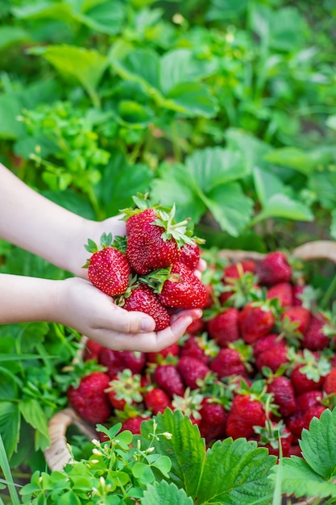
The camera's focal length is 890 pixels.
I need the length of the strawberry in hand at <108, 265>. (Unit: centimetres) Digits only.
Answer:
5.1
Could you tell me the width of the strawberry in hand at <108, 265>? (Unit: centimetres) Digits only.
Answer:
3.3
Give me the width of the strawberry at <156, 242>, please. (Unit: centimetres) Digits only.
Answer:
4.4
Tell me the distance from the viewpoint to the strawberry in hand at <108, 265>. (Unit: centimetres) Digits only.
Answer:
72.4
